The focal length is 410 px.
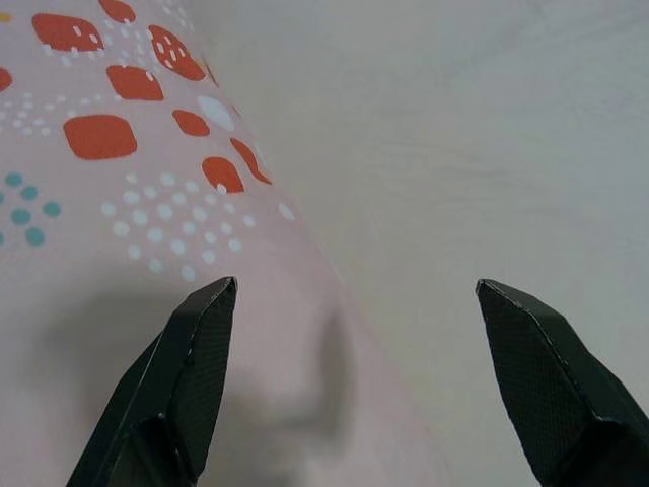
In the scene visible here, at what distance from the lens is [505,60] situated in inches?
16.95

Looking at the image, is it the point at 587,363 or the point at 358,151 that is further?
the point at 358,151

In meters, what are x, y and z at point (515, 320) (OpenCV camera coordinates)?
(0.042, 0.018, 0.091)

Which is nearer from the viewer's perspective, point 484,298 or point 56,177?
point 484,298

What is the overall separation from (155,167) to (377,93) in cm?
28.3

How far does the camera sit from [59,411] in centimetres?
12.8

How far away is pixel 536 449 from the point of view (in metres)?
0.081

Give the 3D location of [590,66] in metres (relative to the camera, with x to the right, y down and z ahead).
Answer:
(0.277, -0.180, 0.427)

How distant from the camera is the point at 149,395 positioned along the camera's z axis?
6.9 centimetres

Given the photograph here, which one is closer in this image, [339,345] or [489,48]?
[339,345]

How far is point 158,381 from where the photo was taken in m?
0.071

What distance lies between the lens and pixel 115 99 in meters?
0.196

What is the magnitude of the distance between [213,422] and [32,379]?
0.078 m

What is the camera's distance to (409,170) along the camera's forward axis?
36.8 cm

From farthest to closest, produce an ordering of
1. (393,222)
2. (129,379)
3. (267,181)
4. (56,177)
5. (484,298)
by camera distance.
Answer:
(393,222) → (267,181) → (56,177) → (484,298) → (129,379)

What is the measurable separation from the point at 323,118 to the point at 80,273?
11.53 inches

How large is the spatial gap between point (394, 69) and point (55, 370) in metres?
0.398

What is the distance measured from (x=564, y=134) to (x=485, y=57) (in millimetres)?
119

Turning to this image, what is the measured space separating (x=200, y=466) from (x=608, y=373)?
0.252ft

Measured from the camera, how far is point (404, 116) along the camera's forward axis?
1.302 feet

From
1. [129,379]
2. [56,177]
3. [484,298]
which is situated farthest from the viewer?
[56,177]

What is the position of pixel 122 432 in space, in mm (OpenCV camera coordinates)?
(-31, 30, 63)

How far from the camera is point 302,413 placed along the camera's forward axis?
0.162 metres
